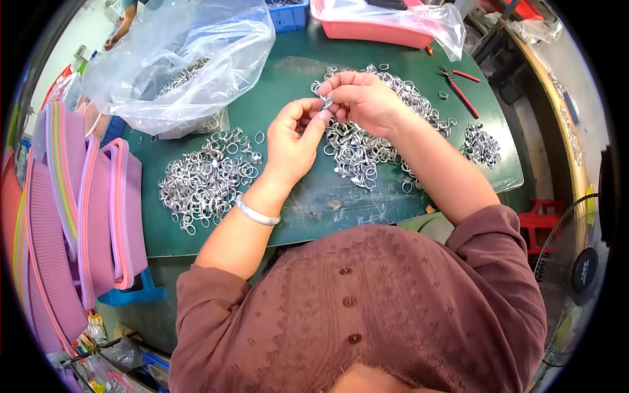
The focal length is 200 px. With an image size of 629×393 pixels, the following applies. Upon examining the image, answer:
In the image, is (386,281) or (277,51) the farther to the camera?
(277,51)

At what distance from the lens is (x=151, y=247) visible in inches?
12.54

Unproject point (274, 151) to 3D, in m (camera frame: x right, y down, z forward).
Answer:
(-0.038, -0.053, 0.229)

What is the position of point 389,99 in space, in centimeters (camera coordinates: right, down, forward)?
(9.5, -11.2, 19.9)

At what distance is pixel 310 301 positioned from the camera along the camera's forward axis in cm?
18.5

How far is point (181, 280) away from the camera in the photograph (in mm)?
222

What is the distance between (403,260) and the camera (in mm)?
205

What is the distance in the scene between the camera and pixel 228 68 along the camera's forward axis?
0.205 m

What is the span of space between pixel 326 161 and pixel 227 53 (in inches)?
8.58

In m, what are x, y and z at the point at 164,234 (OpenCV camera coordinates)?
(-0.284, 0.075, 0.319)

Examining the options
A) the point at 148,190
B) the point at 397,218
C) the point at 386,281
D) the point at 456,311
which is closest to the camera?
the point at 456,311

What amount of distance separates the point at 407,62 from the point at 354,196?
0.336 metres

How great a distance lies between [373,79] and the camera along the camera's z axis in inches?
8.08

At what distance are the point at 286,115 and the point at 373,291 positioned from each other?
0.220 m

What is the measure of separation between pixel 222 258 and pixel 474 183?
1.164ft

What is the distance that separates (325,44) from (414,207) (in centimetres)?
38.2

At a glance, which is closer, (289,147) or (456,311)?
(456,311)

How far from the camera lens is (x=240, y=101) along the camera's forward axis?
1.142ft

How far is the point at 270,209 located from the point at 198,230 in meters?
0.162

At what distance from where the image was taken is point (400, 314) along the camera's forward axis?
0.507 ft

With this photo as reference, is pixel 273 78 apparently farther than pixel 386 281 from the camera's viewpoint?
Yes

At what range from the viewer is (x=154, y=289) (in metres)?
0.886

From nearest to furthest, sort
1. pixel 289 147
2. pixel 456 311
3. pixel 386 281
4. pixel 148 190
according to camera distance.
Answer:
1. pixel 456 311
2. pixel 386 281
3. pixel 289 147
4. pixel 148 190
